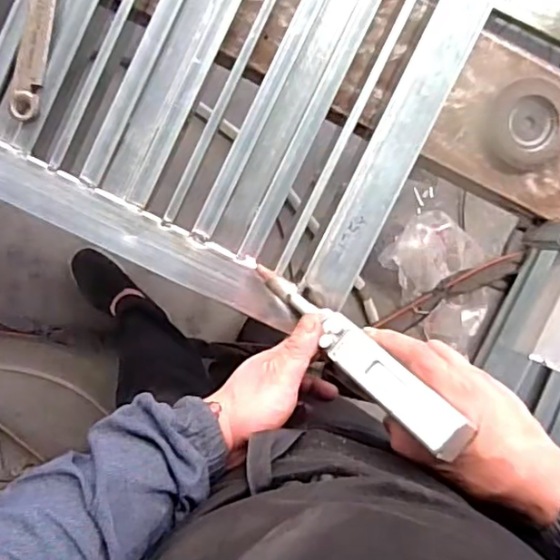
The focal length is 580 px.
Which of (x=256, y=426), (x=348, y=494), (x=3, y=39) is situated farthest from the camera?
(x=3, y=39)

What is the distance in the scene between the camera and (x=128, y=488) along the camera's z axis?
0.364 m

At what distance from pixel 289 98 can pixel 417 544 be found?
0.422 metres

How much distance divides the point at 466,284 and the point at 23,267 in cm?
104.7

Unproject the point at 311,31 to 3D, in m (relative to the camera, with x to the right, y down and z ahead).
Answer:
(0.028, -0.244, 0.572)

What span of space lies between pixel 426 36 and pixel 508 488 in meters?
0.423

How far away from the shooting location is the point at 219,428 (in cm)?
42.7

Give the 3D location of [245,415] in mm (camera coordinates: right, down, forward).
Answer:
(-28, 100, 430)

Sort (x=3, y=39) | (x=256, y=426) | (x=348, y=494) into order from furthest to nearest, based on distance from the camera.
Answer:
(x=3, y=39) → (x=256, y=426) → (x=348, y=494)

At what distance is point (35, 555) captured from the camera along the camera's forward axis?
320 millimetres

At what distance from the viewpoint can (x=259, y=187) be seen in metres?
0.583

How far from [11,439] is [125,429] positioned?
3.635 feet

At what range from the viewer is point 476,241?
1401 millimetres

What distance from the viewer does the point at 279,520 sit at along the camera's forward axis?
0.325 metres

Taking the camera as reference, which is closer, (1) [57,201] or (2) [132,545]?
(2) [132,545]

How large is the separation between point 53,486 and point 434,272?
3.676 ft

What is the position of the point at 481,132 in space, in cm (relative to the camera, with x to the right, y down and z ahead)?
(21.6, -16.1, 65.0)

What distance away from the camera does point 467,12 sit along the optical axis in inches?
23.04

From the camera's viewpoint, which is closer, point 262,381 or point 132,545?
point 132,545

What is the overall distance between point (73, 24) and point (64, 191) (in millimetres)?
161

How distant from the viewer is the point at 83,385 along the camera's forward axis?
1.401 metres

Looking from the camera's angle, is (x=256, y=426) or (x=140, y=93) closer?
(x=256, y=426)

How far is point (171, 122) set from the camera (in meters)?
0.559
